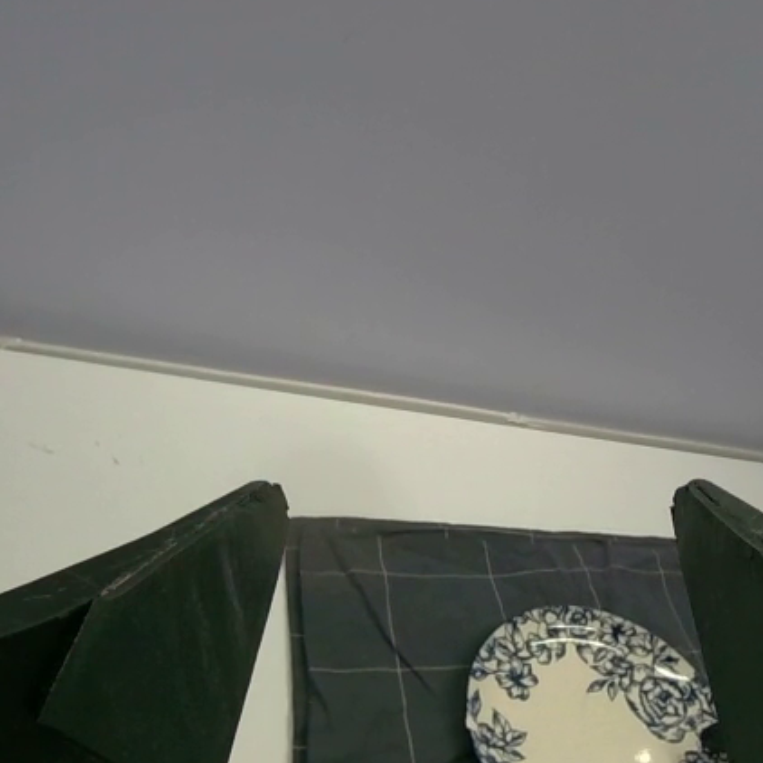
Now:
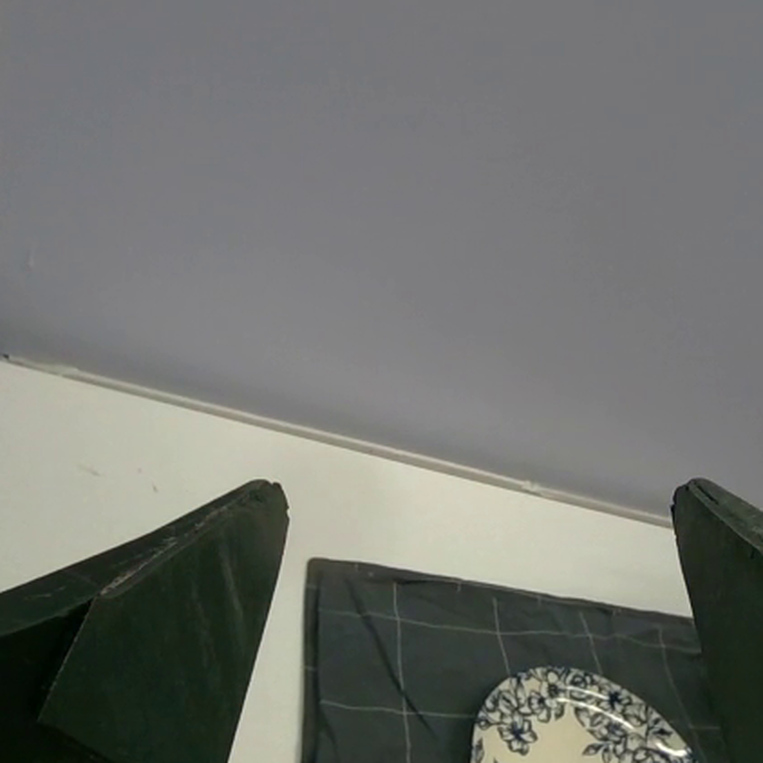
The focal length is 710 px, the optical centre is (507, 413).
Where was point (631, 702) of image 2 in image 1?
[635, 633]
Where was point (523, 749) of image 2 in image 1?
[523, 694]
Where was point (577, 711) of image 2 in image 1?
[579, 648]
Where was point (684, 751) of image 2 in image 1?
[693, 676]
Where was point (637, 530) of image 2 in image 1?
[629, 454]
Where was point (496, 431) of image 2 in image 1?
[475, 364]
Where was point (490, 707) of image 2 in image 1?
[485, 657]
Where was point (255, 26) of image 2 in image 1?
out of view
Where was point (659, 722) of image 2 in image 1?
[665, 649]
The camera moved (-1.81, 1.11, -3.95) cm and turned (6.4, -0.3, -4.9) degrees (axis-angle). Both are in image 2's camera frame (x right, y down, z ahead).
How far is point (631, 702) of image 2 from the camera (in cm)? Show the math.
Match in image 1: (635, 633)
Lens distortion: small
With the camera's turn undone = (635, 633) rotated by (-6.4, 0.3, 4.9) degrees = (621, 735)
Disparity in y = 735 - 702 = 33 px
Pixels from centre = 735 - 413 = 322 px
Depth = (focal length * move down - pixels from centre * move ahead) / disparity = (710 * 1.11 - 322 * (-3.95)) / 33 = (788.1 - (-1271.9)) / 33 = 2060 / 33 = 62.4 cm
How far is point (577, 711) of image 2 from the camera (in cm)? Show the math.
Match in image 1: (579, 648)
Lens distortion: small
With the camera's turn undone = (579, 648) rotated by (-6.4, 0.3, 4.9) degrees = (561, 746)
Disparity in y = 746 - 711 = 35 px
Pixels from centre = 746 - 413 = 333 px
Depth = (focal length * move down - pixels from centre * move ahead) / disparity = (710 * 1.11 - 333 * (-3.95)) / 35 = (788.1 - (-1315.35)) / 35 = 2103.45 / 35 = 60.1 cm
